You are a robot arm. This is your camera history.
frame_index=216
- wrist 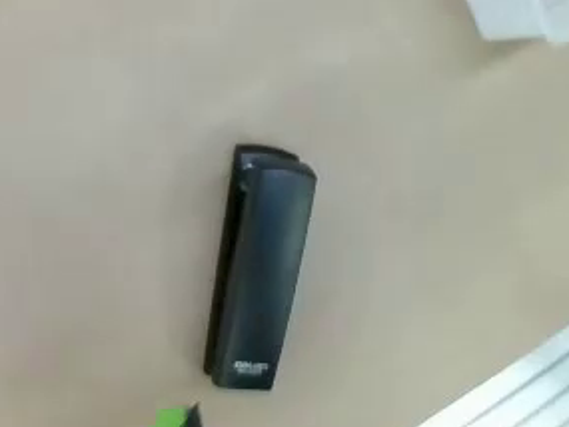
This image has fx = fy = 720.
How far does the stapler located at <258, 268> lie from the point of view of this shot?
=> 32.3 cm
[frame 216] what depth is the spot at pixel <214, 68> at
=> 36.0 cm
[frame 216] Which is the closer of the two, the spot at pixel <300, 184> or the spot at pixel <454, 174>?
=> the spot at pixel <300, 184>
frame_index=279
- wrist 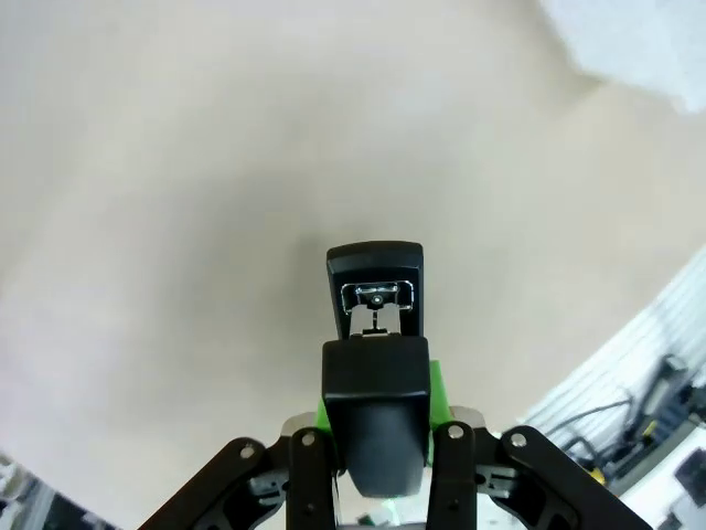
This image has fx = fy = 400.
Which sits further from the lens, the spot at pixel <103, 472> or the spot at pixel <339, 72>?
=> the spot at pixel <103, 472>
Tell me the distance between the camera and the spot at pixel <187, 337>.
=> 19.8 cm
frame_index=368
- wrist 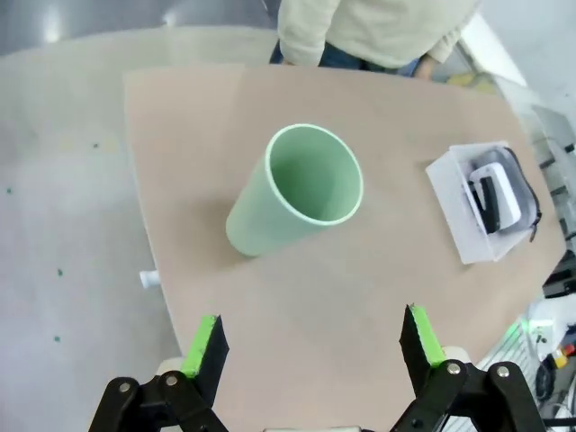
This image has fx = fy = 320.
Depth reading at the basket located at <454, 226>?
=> 54.1 cm
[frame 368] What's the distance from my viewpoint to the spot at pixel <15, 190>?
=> 91.9 cm
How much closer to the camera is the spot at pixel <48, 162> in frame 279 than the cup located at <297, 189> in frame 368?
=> 20.0 cm
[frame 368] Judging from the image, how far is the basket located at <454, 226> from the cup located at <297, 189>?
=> 35.2 cm
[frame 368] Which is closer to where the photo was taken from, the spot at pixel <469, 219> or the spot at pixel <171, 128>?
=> the spot at pixel <171, 128>
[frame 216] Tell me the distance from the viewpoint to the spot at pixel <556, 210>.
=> 42.0 cm
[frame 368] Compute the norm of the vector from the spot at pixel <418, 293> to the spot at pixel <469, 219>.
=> 16.4 cm
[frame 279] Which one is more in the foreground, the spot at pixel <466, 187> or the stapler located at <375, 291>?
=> the stapler located at <375, 291>
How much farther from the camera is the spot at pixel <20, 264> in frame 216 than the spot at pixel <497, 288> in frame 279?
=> 12.6 cm
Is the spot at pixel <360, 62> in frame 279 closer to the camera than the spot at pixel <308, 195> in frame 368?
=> yep
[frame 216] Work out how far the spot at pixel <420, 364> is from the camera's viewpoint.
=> 40.2 cm
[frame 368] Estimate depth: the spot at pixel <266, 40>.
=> 163.4 cm
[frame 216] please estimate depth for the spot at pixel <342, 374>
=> 39.0 cm
